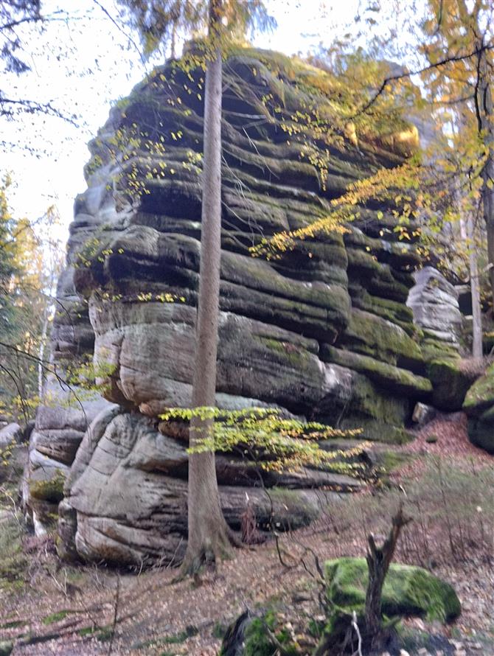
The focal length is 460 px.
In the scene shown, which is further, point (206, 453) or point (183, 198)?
point (183, 198)

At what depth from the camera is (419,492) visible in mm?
9219

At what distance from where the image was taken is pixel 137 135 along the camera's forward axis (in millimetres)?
12562

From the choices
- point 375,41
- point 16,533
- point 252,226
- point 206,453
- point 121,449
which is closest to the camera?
point 375,41

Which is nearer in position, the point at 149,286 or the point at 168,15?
the point at 168,15

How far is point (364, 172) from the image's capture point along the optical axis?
15445mm

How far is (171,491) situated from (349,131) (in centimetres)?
1150

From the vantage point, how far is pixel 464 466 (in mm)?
10828

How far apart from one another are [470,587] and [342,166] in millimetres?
12990

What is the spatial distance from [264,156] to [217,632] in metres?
12.3

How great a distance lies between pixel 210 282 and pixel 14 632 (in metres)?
7.06

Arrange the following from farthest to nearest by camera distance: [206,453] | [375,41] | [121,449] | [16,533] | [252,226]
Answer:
1. [16,533]
2. [252,226]
3. [121,449]
4. [206,453]
5. [375,41]

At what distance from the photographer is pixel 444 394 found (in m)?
14.4

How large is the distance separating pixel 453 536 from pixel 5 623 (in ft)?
26.2

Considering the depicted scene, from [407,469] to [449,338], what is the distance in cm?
712

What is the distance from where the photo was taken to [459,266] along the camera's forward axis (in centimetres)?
1823

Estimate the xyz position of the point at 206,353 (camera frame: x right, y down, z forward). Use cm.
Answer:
(-80, 50, 898)

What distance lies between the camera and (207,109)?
33.7 feet

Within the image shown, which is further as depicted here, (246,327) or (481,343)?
(481,343)

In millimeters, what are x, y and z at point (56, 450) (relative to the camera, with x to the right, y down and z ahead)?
(-6134, 3951, 14711)

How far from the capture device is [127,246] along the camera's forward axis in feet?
35.7

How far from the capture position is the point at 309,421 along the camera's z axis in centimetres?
1188

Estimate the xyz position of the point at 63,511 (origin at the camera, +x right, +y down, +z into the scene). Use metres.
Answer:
(-4.54, 4.52, 11.28)
